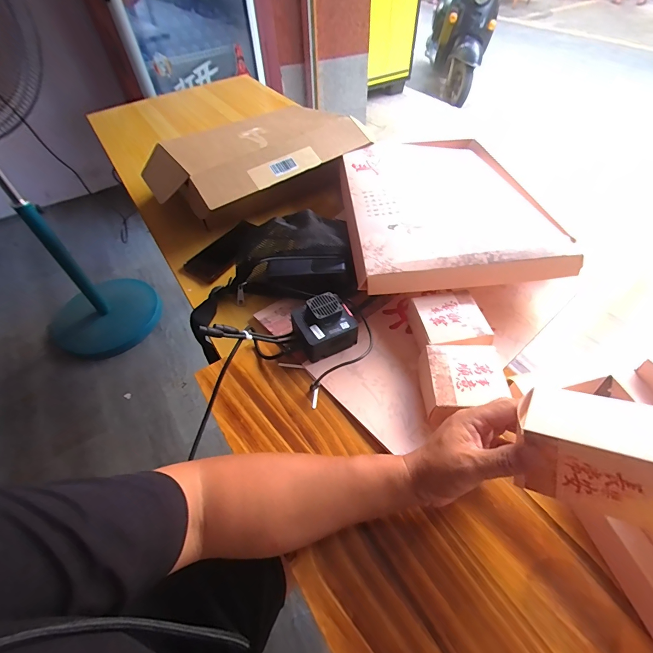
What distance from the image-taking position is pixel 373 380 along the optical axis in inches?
18.64

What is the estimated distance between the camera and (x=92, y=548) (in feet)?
0.78

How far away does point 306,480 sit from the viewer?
0.33 metres

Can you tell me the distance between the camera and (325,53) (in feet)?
6.85

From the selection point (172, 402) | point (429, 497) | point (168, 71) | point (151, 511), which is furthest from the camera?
point (168, 71)

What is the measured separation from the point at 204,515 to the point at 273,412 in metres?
0.16

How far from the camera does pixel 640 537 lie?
333mm

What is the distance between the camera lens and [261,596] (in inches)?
19.93

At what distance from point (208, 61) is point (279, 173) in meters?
1.45

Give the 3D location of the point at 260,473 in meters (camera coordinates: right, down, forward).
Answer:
(-0.063, 0.141, 0.333)

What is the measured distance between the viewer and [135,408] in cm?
139.1

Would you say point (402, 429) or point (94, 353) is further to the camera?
point (94, 353)

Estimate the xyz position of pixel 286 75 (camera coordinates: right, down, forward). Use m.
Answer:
(-0.244, -1.525, 2.109)

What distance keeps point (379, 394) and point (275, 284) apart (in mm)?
248

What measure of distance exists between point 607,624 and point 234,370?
471 mm

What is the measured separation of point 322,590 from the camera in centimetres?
33.4

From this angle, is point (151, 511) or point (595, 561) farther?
point (595, 561)

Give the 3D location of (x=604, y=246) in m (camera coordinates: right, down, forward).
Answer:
(1.552, -0.447, 1.939)

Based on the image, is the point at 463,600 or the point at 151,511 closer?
the point at 151,511

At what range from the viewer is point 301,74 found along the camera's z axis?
2.11 metres

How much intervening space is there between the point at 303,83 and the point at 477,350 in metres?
2.33

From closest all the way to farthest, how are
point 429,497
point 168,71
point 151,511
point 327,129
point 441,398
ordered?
1. point 151,511
2. point 429,497
3. point 441,398
4. point 327,129
5. point 168,71

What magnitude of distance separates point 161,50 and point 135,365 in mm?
1465
